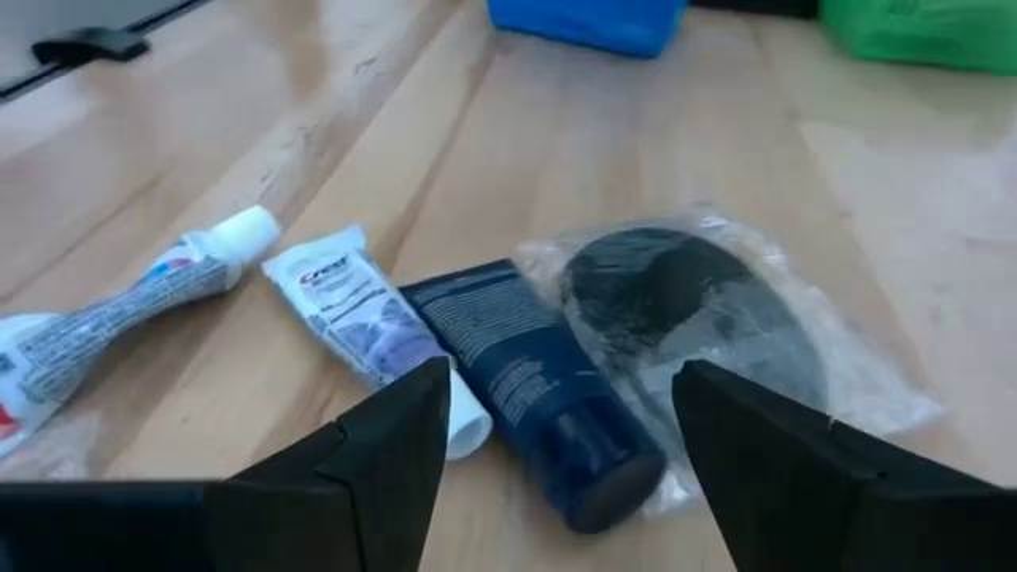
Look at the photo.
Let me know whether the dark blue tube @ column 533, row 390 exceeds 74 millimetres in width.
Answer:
nope
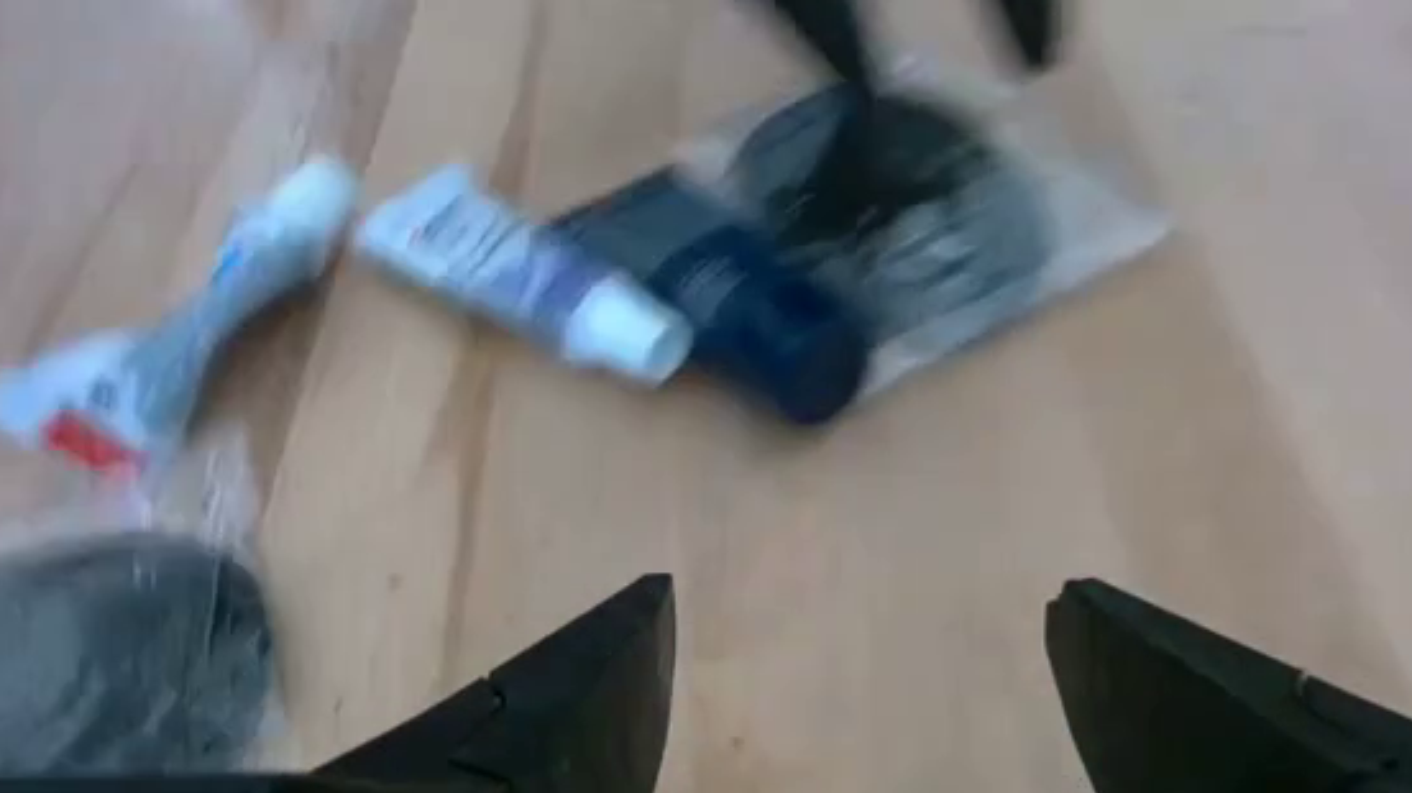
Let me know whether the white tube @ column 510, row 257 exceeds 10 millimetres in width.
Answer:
yep
